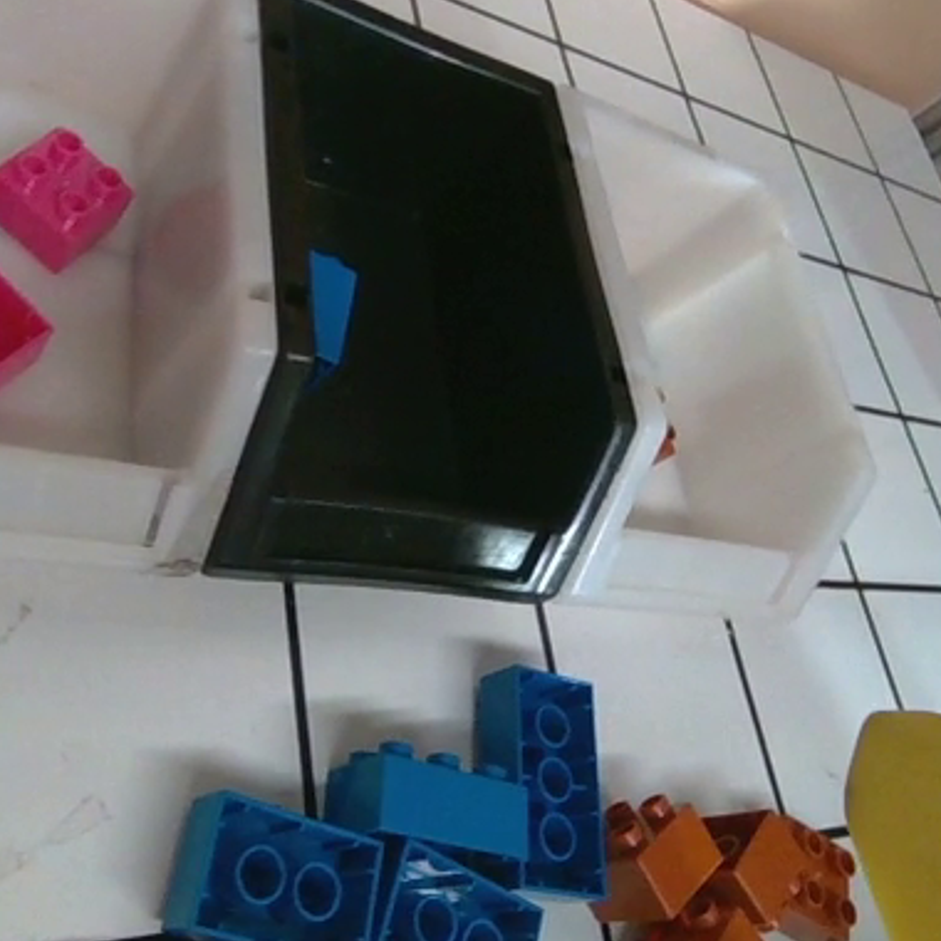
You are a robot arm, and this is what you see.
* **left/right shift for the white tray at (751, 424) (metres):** 0.160 to the right
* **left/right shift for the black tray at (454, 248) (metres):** 0.037 to the right
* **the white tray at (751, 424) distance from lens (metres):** 0.395
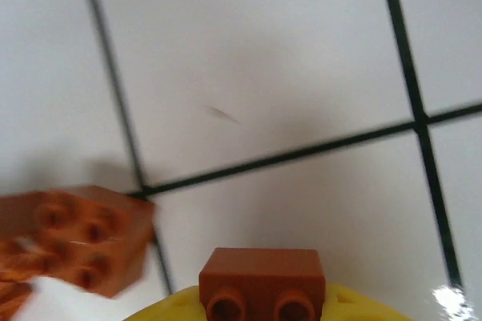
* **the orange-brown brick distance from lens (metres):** 0.074
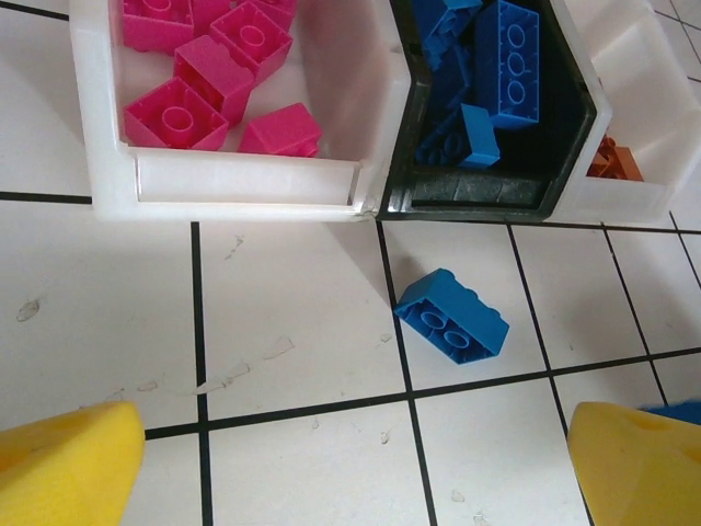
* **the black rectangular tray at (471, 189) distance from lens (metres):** 0.229
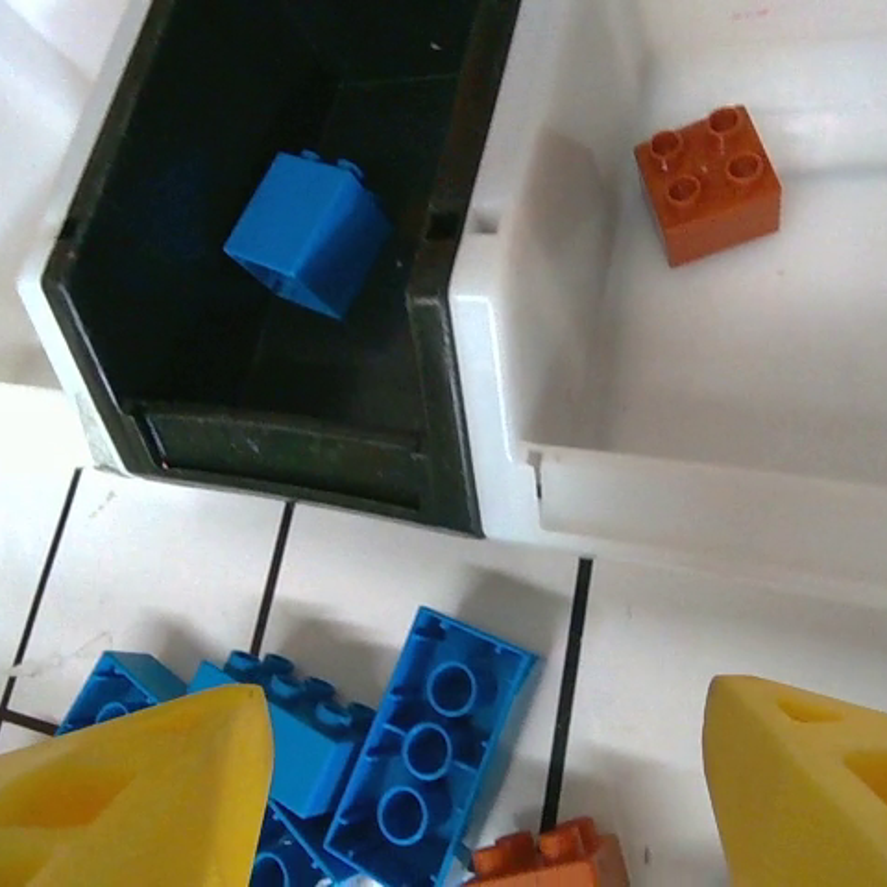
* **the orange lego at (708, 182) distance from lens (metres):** 0.194
